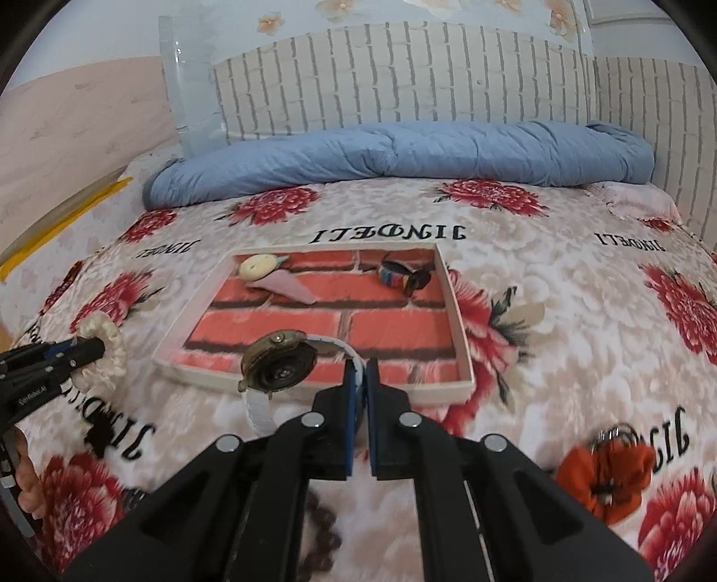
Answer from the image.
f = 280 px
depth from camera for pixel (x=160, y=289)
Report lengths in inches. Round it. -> I'd estimate 17 in.
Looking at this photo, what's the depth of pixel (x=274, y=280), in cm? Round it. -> Roughly 36 cm.
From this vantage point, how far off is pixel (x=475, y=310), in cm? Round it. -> Somewhere near 31 cm.
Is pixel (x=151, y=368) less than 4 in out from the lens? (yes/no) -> no
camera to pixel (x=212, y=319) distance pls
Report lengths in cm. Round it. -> That's 33 cm.
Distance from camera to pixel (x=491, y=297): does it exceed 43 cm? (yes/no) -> no
